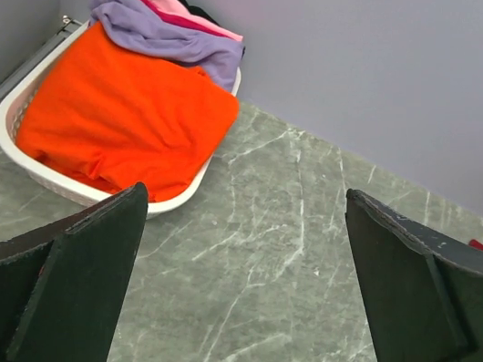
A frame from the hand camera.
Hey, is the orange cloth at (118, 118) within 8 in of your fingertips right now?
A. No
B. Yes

A

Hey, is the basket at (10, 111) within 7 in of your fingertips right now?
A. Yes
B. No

B

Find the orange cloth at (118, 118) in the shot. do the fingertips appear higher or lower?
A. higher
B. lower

B

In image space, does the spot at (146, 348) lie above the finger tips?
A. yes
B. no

B

